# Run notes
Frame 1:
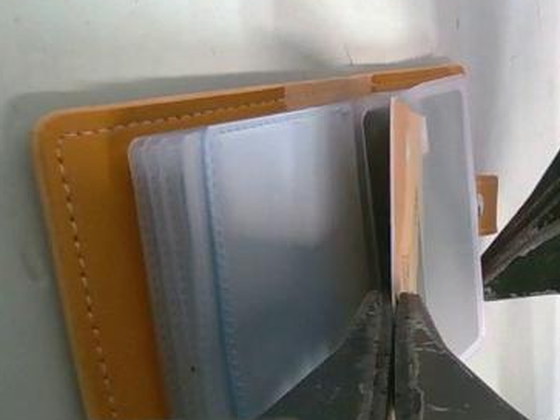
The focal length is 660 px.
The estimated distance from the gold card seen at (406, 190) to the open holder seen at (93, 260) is 3.3 inches.
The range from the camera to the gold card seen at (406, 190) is 6.6 inches.
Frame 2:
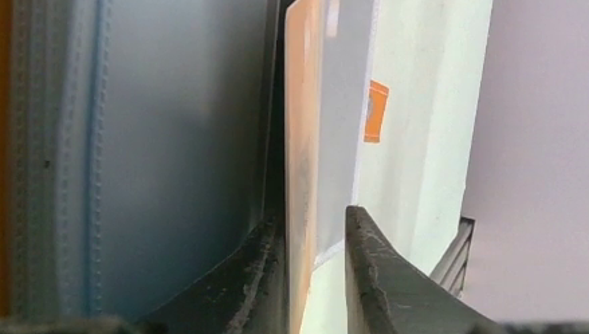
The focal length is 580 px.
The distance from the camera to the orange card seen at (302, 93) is 5.7 inches.
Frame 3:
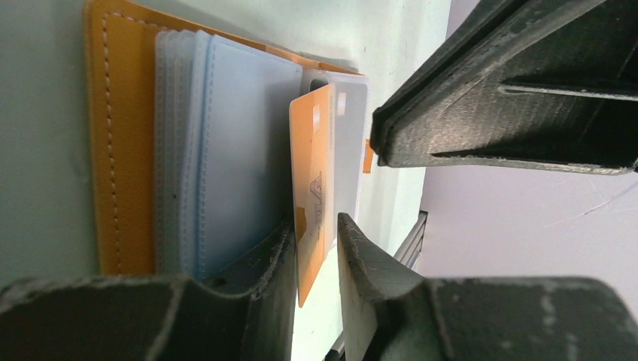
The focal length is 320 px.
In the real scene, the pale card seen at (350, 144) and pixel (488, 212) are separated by 18.1 inches, point to point.
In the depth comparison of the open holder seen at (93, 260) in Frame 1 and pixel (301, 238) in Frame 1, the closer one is the open holder seen at (93, 260) in Frame 1.
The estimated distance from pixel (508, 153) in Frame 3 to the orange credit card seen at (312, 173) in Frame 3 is 2.6 inches.
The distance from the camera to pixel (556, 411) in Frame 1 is 14.5 inches.
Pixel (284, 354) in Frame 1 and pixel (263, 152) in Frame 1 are 1.6 inches apart.
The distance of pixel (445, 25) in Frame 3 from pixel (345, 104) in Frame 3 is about 13.7 inches.
